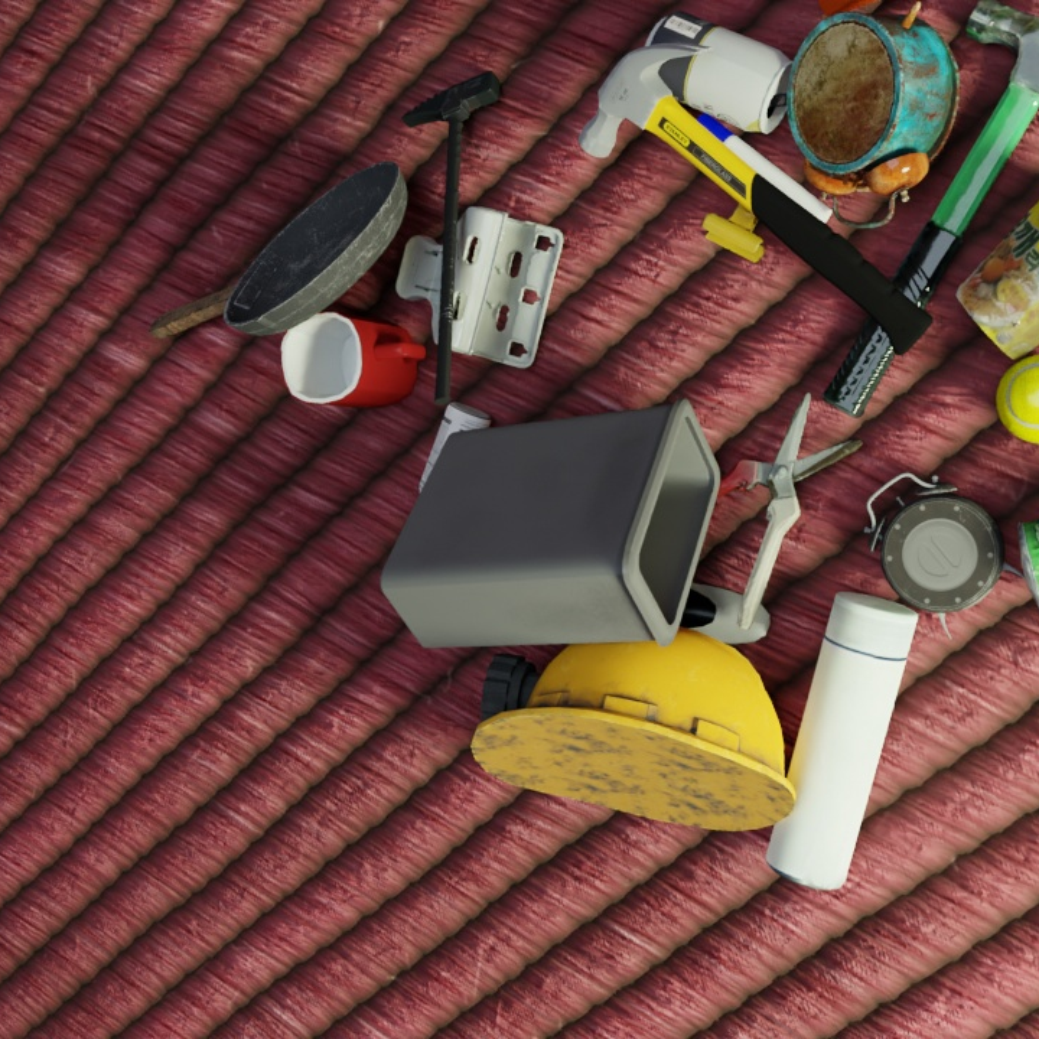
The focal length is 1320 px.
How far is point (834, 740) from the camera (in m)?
1.012
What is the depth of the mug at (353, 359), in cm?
117.7
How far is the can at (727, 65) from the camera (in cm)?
105.5
